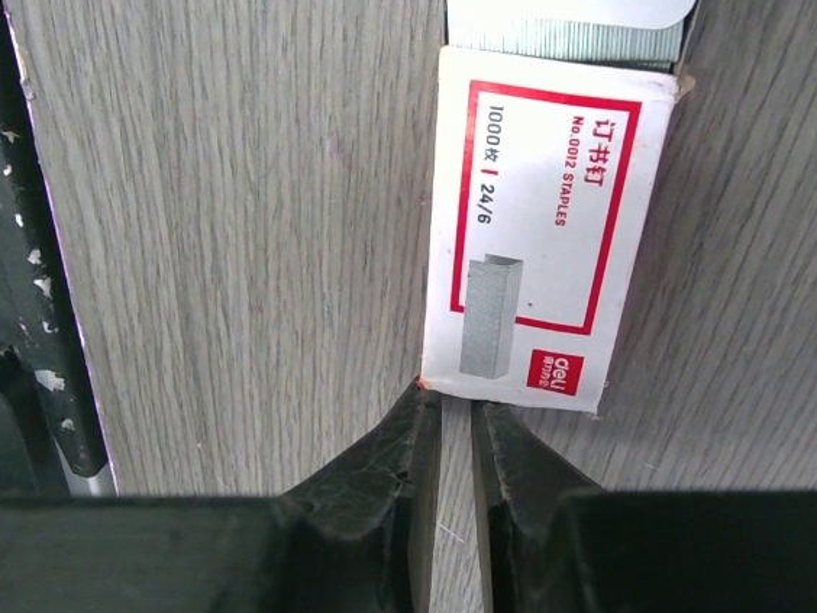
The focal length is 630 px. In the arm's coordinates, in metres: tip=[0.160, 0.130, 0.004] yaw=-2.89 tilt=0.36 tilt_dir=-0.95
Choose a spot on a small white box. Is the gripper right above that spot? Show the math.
Small white box: at (552, 125)
Spot straight below the gripper: (454, 389)
Error right in the image ≈ 0.019 m
Error up in the image ≈ 0.069 m
Image right, in the arm's axes = (cos(yaw), sin(yaw)) = (cos(-2.89), sin(-2.89)) = (-0.969, -0.249)
Image up, in the arm's axes = (-sin(yaw), cos(yaw)) = (0.249, -0.969)
Move = error right · image right + error up · image up = 0.019 · (-0.969, -0.249) + 0.069 · (0.249, -0.969) = (-0.001, -0.072) m
New position = tip + move = (0.160, 0.130) + (-0.001, -0.072) = (0.159, 0.058) m
Distance to move = √((-0.001)² + (-0.072)²) = 0.072 m
Lined up (within 0.02 m)? 0.072 ≥ 0.02, so no
